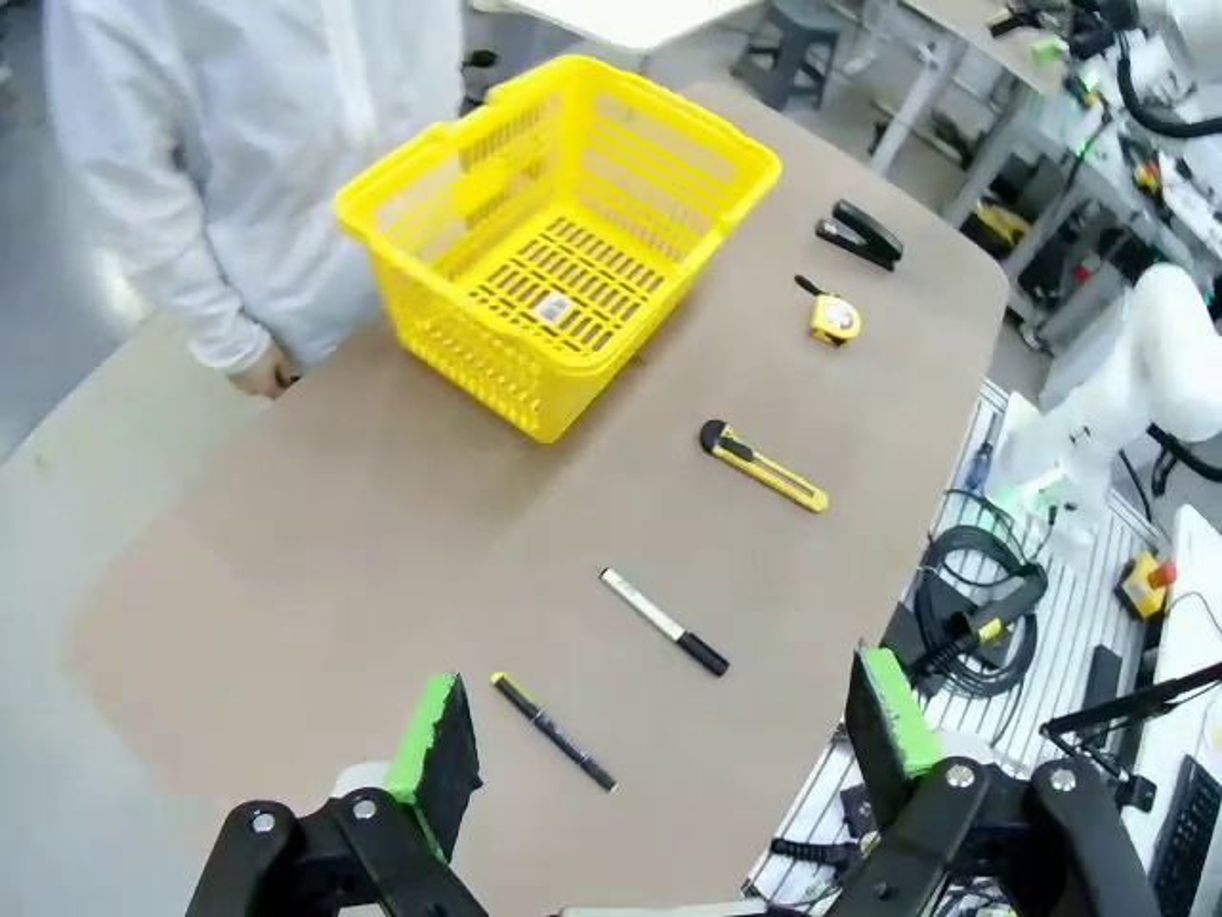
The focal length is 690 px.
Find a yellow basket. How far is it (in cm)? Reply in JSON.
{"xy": [541, 228], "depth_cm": 75.6}
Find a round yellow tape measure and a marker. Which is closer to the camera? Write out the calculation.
Round yellow tape measure: at (833, 316), depth ~ 76.1 cm
Marker: at (621, 587), depth ~ 58.9 cm
Depths: 58.9 < 76.1
Closer to the camera: marker
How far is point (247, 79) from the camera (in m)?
0.507
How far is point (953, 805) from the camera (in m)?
0.082
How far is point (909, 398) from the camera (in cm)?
76.4
